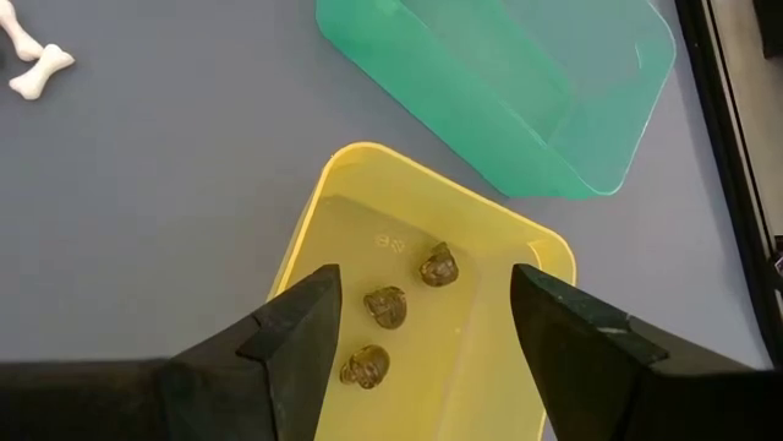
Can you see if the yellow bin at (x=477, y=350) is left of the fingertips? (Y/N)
N
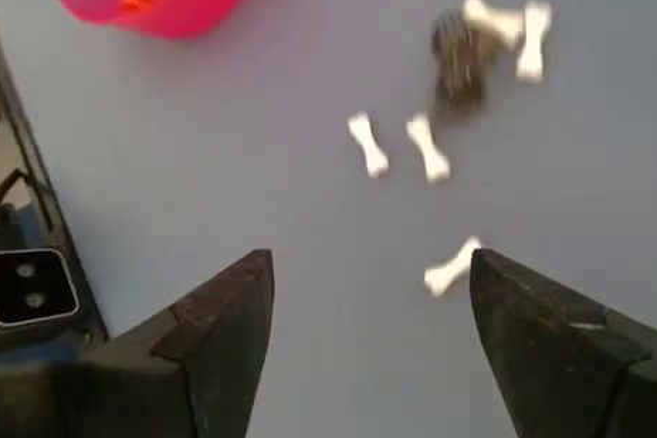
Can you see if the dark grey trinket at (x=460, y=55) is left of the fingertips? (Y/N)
N
